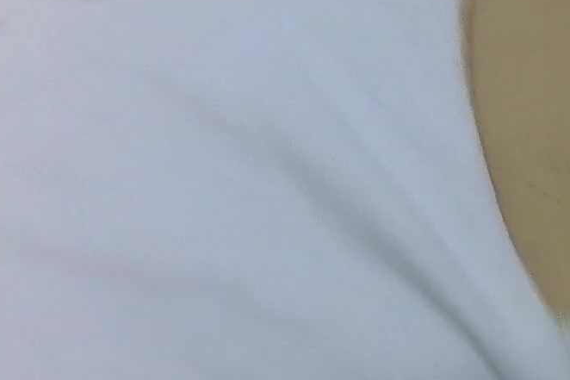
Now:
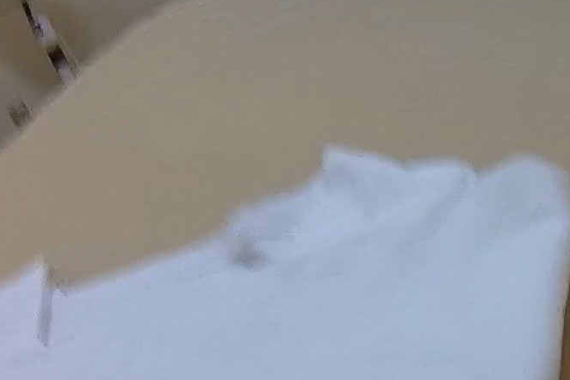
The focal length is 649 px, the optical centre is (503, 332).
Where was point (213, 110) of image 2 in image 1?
out of view
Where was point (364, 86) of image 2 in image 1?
out of view
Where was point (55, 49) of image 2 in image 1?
out of view
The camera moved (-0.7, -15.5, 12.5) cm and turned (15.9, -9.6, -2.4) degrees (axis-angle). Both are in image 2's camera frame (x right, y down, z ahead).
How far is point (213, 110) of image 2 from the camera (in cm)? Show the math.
Match in image 1: out of view, so can't triangulate
Depth by eye ≈ 51.4 cm
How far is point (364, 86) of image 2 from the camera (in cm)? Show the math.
Match in image 1: out of view, so can't triangulate
Depth by eye ≈ 45.7 cm
